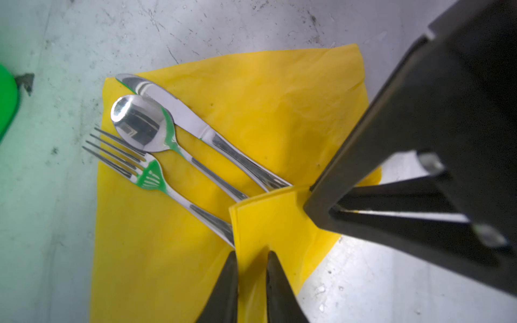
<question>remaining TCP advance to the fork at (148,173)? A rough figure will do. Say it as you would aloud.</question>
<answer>Five centimetres</answer>
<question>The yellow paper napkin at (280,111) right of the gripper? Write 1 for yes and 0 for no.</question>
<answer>1</answer>
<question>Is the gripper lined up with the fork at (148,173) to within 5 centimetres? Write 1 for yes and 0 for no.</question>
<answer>0</answer>
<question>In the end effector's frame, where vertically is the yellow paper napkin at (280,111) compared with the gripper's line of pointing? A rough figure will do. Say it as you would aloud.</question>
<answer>Up by six centimetres</answer>
